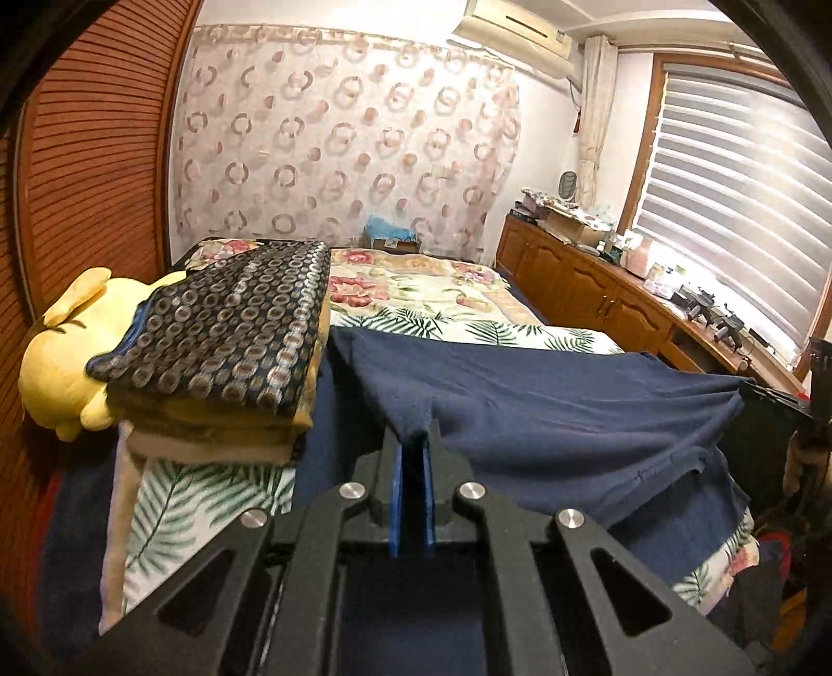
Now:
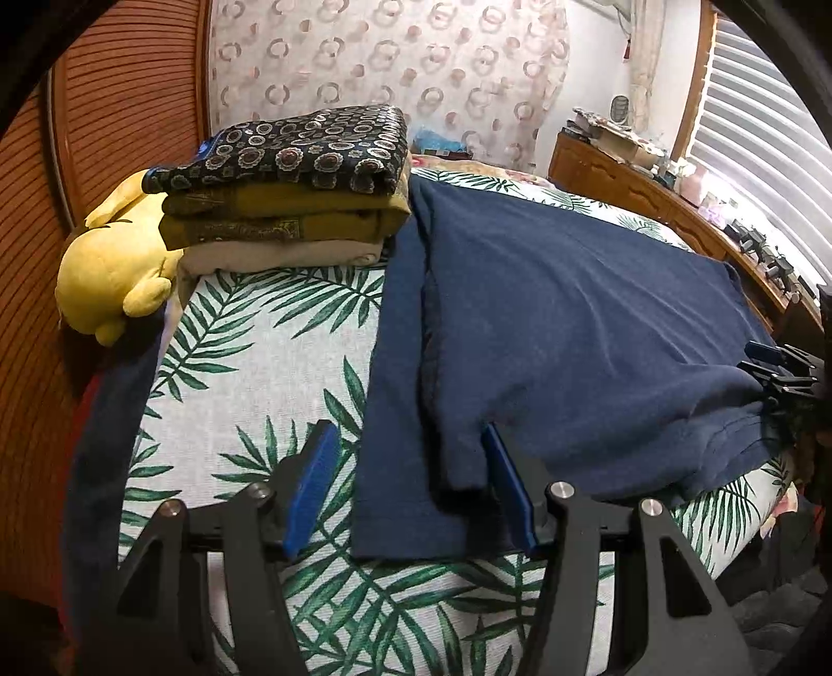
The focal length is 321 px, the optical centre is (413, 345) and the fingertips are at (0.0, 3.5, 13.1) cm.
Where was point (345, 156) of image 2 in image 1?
[247, 387]
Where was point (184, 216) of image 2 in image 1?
[125, 406]
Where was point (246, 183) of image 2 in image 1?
[169, 400]
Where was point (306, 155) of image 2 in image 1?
[214, 385]
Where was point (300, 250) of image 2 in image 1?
[225, 451]
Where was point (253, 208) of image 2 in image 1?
[180, 418]
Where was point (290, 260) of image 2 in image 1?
[217, 457]
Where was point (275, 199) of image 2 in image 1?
[196, 415]
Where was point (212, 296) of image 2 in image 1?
[159, 485]
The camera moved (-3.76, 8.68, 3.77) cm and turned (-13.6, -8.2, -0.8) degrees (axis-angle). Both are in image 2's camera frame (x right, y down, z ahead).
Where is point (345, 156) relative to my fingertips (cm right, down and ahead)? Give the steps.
In image 1: (247, 387)
Lens distortion: too large to triangulate
Estimated depth ≈ 15.5 cm
Right of the camera ≈ -3.8 cm
Down from the camera ≈ -10.7 cm
From the fingertips = (right, down, depth) - fingertips = (-3.8, -10.7, 15.5) - (0.0, 3.5, 13.1) = (-3.8, -14.2, 2.4) cm
Would closing now pinch that exact spot? no
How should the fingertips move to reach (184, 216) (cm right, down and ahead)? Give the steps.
In image 1: (125, 406)
Lens distortion: too large to triangulate
Estimated depth ≈ 16.2 cm
Right of the camera ≈ -15.5 cm
Down from the camera ≈ -8.8 cm
From the fingertips = (right, down, depth) - fingertips = (-15.5, -8.8, 16.2) - (0.0, 3.5, 13.1) = (-15.5, -12.3, 3.1) cm
Would closing now pinch that exact spot? no
